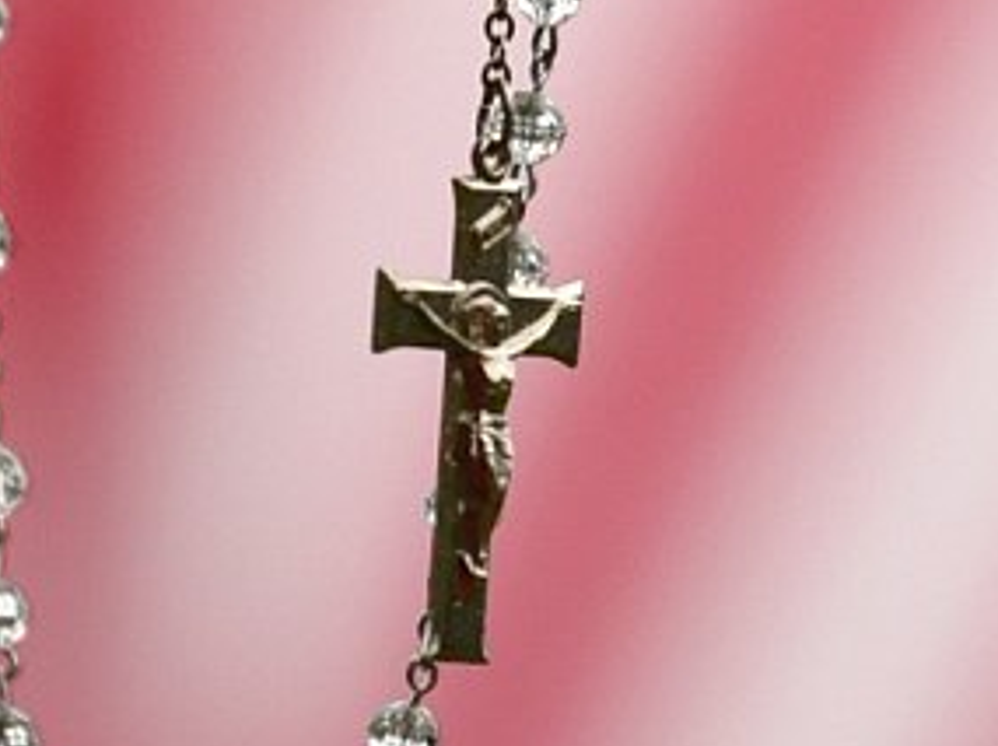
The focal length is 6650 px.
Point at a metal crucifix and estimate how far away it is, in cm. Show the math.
Position in the image: (477, 394)
Edge pixels: (460, 656), (491, 187)
Span in pixels = √((491 − 460)² + (656 − 187)²) = 470 px
Physical span ≈ 4.3 cm
Distance = focal length × physical span / span in pixels = 6650 × 4.3 / 470 = 60.8 cm
